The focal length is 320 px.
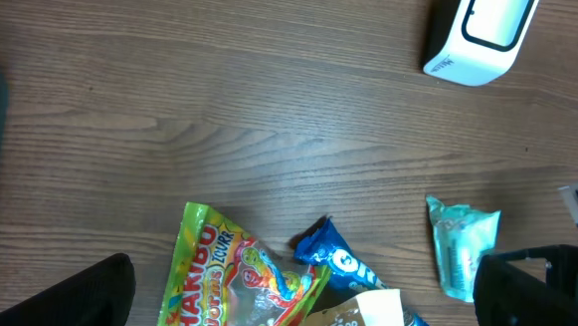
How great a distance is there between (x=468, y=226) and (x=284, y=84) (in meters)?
0.269

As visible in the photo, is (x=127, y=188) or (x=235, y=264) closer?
(x=235, y=264)

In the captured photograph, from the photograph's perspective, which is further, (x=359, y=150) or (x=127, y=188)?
(x=359, y=150)

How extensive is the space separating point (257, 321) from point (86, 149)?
0.251 metres

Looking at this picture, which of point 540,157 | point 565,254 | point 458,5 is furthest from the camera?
point 540,157

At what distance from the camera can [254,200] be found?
0.372 metres

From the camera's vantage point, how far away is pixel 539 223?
428 mm

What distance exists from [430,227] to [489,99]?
0.192 meters

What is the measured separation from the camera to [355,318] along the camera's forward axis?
0.334 meters

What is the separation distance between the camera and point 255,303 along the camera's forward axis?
1.030 ft

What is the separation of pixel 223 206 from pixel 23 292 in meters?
0.214

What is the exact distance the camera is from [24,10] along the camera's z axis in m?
0.342

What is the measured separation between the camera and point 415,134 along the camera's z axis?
1.325 ft

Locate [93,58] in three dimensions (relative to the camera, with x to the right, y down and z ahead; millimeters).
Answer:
(-210, -112, 350)

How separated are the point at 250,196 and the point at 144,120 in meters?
0.142

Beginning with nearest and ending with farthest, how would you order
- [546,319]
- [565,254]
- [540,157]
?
[546,319], [565,254], [540,157]

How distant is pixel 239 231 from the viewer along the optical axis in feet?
1.129

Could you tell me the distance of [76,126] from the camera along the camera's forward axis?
1.135 ft

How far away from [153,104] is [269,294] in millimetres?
235

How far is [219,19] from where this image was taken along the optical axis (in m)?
0.372

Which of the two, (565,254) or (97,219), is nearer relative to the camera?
(565,254)

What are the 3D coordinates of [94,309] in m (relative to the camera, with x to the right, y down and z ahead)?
(-0.047, 0.035, 0.079)

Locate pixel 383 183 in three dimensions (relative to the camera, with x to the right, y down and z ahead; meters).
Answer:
(0.117, 0.026, 0.396)
